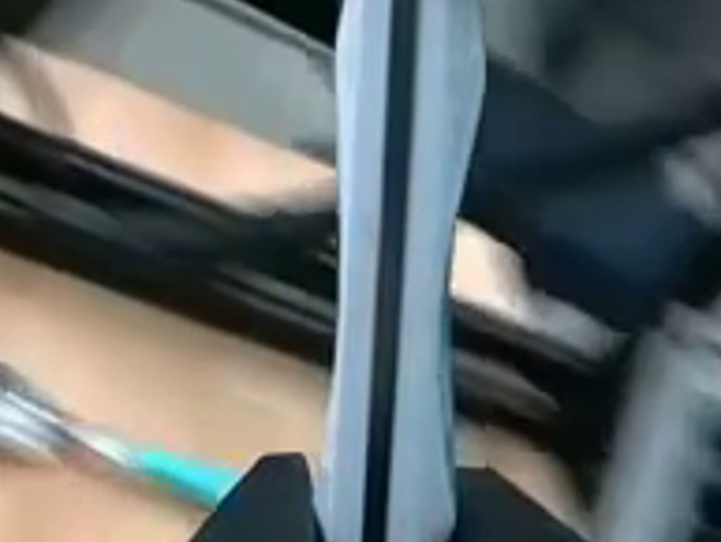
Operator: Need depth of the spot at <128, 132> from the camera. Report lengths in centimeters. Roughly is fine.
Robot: 63
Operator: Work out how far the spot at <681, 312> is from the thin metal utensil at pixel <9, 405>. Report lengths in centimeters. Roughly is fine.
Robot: 31
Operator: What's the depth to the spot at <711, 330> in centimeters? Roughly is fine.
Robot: 58
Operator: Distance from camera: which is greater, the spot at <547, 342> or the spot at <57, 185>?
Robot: spot at <547, 342>
